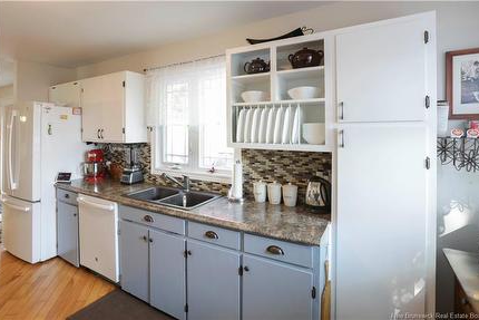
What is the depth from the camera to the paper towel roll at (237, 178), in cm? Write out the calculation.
Edges: (240, 161), (235, 199)
Actual size parallel to the image plane ≈ 31.7 cm
Size in pixels = √((240 - 235)² + (199 - 161)²) = 38 px
Focal length ≈ 280 px
Depth = focal length × actual size / size in pixels = 280 × 31.7 / 38 = 233.6 cm
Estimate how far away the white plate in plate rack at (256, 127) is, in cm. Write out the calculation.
Edges: (257, 108), (253, 143)
Actual size parallel to the image plane ≈ 26.1 cm
Size in pixels = √((257 - 253)² + (143 - 108)²) = 35 px
Depth = focal length × actual size / size in pixels = 280 × 26.1 / 35 = 208.8 cm
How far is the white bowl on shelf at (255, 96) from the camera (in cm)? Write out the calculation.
Edges: (241, 97), (266, 95)
Actual size parallel to the image plane ≈ 19.0 cm
Size in pixels = √((266 - 241)² + (97 - 95)²) = 25 px
Depth = focal length × actual size / size in pixels = 280 × 19.0 / 25 = 212.8 cm
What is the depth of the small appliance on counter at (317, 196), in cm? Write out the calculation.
Edges: (317, 176), (317, 210)
Actual size parallel to the image plane ≈ 23.8 cm
Size in pixels = 210 - 176 = 34 px
Depth = focal length × actual size / size in pixels = 280 × 23.8 / 34 = 196.0 cm
